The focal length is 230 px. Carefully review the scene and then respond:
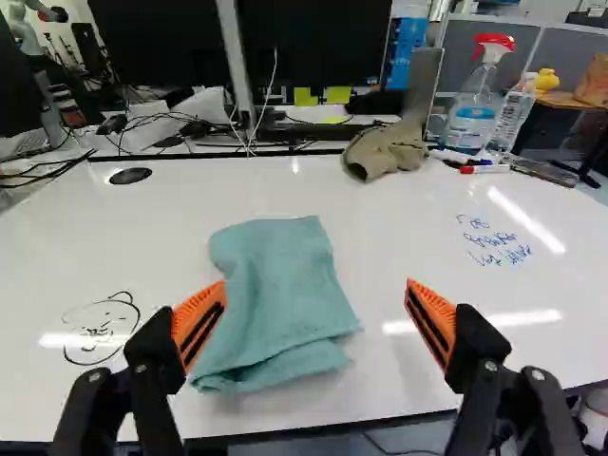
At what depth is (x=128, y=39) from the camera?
0.457m

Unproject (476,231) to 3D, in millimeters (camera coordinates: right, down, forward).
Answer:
(275, -10, 379)

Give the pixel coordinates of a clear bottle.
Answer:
[513, 113]

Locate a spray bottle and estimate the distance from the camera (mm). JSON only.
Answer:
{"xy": [471, 123], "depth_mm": 570}

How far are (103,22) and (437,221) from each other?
2.530ft

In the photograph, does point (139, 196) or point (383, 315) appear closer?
point (383, 315)

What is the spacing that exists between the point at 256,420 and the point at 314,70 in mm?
719

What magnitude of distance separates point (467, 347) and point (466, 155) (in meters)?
0.625

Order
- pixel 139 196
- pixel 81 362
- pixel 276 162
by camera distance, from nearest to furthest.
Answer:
1. pixel 81 362
2. pixel 139 196
3. pixel 276 162

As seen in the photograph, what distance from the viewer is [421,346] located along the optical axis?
23.4 centimetres

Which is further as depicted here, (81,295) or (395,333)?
(81,295)

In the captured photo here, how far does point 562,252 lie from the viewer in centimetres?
33.9

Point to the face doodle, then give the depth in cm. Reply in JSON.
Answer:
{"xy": [100, 329], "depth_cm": 24.6}

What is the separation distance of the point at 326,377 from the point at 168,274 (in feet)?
0.801

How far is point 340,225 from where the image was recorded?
0.392m

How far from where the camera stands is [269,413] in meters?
0.191

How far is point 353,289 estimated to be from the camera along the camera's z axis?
29.0 centimetres

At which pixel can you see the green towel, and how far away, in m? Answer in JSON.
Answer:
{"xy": [275, 291], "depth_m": 0.254}

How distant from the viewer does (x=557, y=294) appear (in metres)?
0.280

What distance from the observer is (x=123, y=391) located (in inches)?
4.01

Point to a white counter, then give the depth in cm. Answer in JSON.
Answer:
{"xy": [418, 234], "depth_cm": 37.4}

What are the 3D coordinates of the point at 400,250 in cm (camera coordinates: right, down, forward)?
(13.3, 2.0, 34.4)
